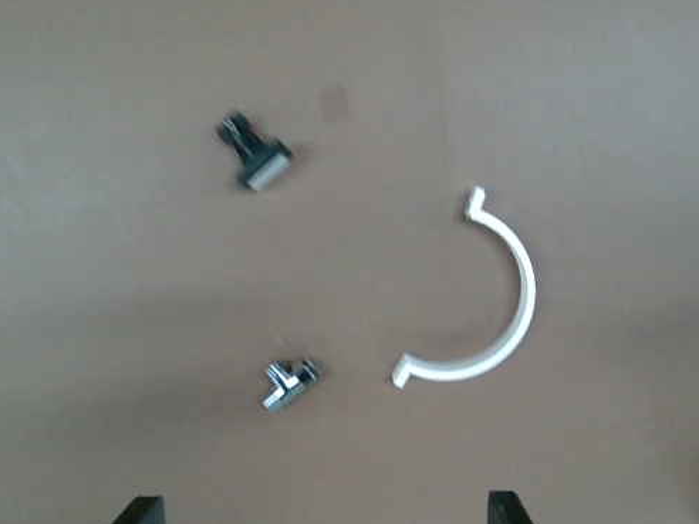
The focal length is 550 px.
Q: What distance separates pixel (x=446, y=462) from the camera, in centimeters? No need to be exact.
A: 53
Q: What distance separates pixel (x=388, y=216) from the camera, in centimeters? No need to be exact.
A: 51
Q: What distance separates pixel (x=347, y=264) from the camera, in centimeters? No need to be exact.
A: 51
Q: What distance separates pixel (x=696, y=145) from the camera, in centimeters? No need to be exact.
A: 49
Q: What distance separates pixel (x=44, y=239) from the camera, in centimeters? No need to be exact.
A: 52
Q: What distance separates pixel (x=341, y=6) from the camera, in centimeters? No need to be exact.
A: 49
